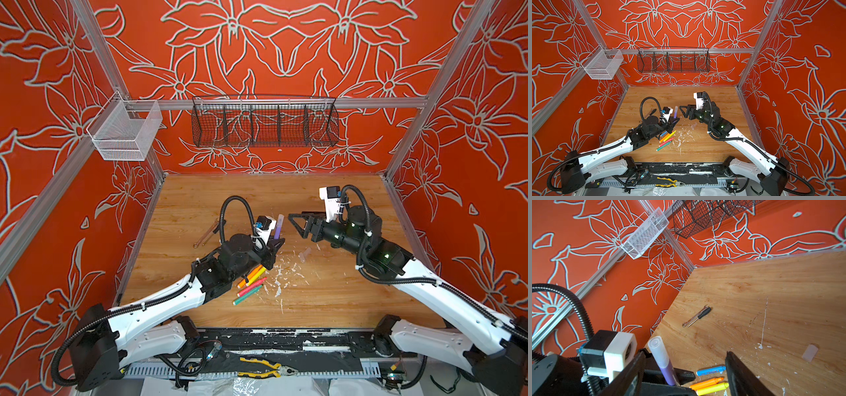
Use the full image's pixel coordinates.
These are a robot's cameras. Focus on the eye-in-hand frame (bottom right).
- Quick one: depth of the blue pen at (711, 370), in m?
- 0.365 m
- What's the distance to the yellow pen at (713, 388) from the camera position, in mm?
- 331 mm
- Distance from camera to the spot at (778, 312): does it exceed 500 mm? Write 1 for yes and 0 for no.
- 0
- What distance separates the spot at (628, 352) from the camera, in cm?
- 13.4 cm
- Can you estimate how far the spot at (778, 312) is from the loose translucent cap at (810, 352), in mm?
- 118 mm
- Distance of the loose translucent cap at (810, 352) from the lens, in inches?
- 10.2 in
